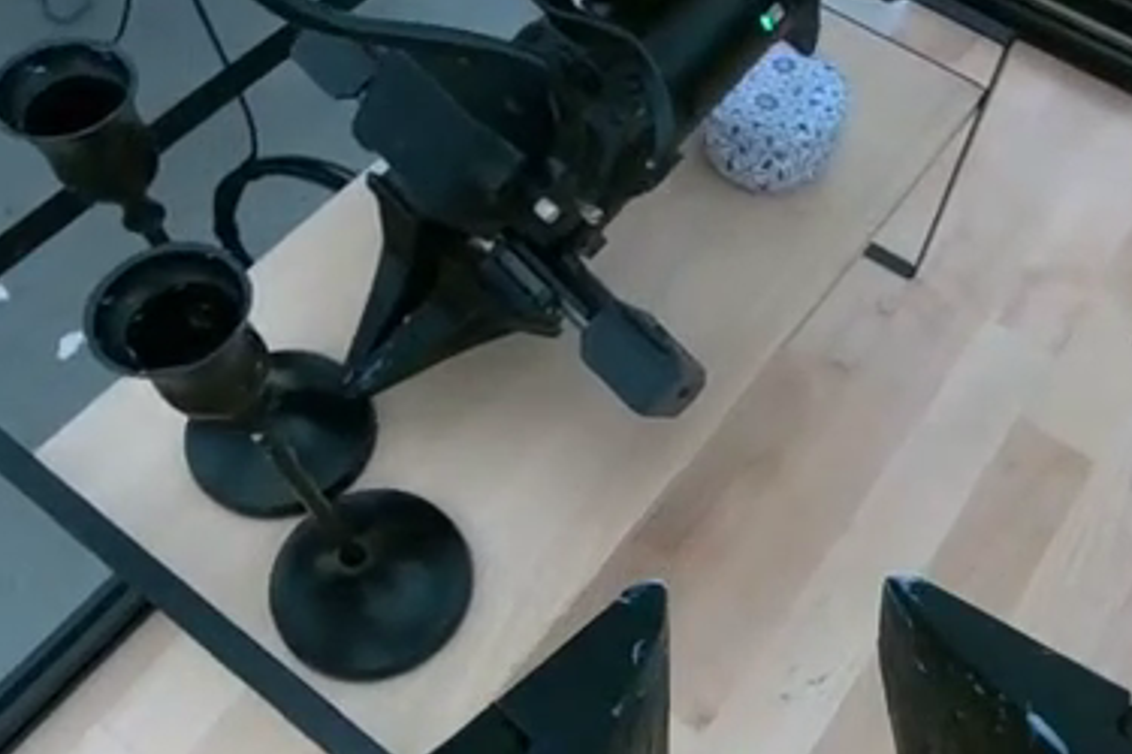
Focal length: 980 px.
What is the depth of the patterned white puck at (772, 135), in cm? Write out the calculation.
Actual span ≈ 6.4 cm
Edge pixels: (732, 181), (835, 66)
Apparent span = √((835 - 732)² + (181 - 66)²) = 154 px
Depth = focal length · actual span / apparent span = 980 · 6.4 / 154 = 40.7 cm
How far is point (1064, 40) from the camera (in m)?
0.688
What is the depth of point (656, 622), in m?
0.094
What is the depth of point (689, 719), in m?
0.470
